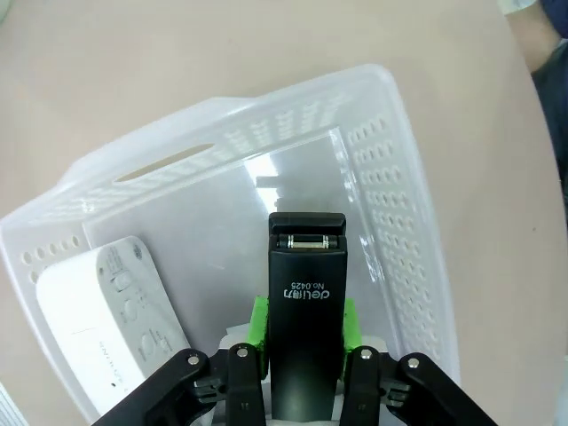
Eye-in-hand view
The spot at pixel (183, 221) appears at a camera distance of 20.4 cm.
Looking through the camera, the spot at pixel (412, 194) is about 12.7 cm away.
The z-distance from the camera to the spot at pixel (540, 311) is 18.5 cm.
